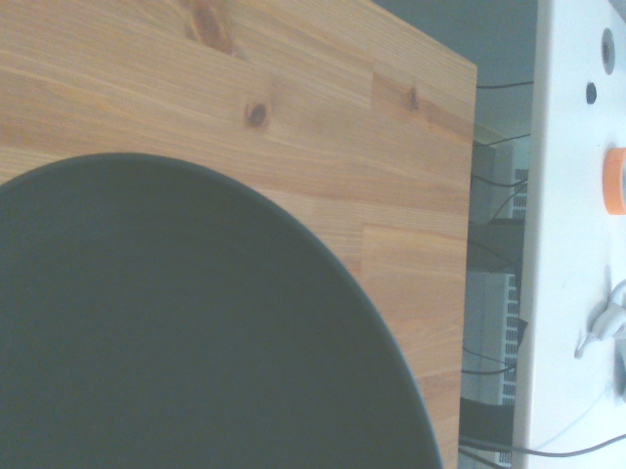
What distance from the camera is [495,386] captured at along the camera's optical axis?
6.698 ft

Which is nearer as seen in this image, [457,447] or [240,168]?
[240,168]

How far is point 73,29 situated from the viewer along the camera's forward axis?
0.303m

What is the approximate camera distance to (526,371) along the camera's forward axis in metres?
0.710

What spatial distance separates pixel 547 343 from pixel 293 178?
0.471m

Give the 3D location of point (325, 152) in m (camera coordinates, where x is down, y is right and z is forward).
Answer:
(-0.068, 0.011, 0.450)

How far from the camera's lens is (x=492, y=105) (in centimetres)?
157.5

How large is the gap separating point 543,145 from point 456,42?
2.046 feet

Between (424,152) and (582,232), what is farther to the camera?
(582,232)

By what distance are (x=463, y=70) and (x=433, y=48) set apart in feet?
0.192

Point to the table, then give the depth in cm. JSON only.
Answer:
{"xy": [293, 89], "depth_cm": 42.2}

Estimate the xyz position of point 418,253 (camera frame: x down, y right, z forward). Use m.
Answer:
(0.011, 0.101, 0.552)

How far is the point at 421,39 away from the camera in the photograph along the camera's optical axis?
1.770ft

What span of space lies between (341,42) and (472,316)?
193.4 cm

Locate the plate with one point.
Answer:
(176, 331)

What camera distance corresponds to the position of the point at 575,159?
798 millimetres

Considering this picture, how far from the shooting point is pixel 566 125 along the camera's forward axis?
771 mm

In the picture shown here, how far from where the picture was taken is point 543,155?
0.723 meters

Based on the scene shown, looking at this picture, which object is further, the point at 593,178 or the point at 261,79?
the point at 593,178
